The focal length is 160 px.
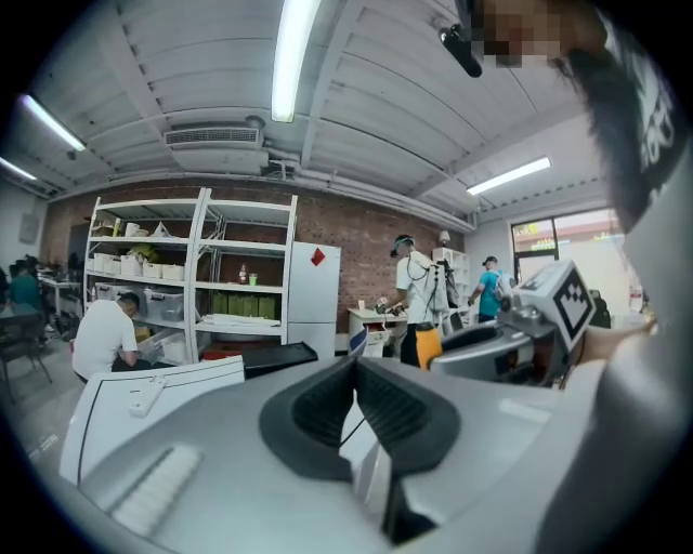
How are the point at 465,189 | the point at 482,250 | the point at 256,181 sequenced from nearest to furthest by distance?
the point at 256,181
the point at 465,189
the point at 482,250

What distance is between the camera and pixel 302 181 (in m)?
2.031

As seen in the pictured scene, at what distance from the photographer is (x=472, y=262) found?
3.354m

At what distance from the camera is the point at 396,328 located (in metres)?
2.487

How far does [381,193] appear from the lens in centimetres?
230.1

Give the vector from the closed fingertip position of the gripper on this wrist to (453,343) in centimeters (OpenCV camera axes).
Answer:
(12.8, 3.5, 7.4)

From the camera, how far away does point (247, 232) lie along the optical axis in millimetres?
2011

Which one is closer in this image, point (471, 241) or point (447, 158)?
point (447, 158)

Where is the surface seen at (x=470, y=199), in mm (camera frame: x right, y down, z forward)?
(2412, -1527, 2644)

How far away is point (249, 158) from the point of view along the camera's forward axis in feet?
5.222

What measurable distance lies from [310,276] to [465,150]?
2.560m

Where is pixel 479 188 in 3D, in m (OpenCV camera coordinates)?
(1.846, -1.245, 1.799)

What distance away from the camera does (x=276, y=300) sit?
5.891 feet

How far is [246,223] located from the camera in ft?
6.421

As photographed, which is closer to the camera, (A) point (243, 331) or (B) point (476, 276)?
(A) point (243, 331)

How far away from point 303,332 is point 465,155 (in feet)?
10.036

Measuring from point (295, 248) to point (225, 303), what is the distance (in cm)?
103.4

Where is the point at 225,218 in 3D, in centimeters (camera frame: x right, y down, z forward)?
(-166.7, -78.5, 183.1)

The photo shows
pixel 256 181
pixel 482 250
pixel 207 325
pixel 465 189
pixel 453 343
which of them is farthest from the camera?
pixel 482 250

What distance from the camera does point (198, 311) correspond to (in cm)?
160.3

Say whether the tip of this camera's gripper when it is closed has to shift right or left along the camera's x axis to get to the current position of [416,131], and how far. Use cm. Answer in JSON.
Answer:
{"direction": "right", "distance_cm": 77.7}

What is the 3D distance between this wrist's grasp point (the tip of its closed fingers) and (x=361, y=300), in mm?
2513

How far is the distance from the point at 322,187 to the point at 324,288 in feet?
4.817

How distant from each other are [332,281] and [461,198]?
9.875 ft

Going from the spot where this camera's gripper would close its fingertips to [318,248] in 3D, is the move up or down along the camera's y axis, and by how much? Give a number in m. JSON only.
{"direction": "up", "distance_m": 0.352}

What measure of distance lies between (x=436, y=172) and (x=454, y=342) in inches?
113.36

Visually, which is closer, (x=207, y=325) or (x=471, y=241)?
(x=207, y=325)
